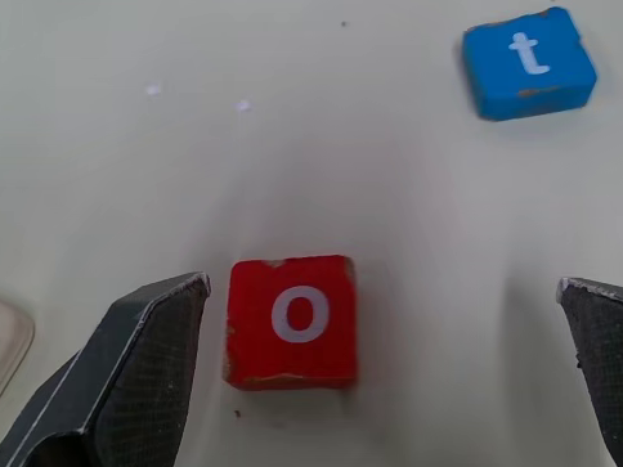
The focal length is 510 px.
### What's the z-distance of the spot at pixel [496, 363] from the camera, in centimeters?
11.0 cm

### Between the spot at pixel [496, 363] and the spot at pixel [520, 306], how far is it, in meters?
0.015 m

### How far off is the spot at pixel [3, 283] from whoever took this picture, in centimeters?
13.2 cm

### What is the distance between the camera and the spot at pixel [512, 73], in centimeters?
14.1 cm

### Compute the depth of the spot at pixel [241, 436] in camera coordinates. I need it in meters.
0.106 m

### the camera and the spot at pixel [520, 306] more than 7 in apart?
nope

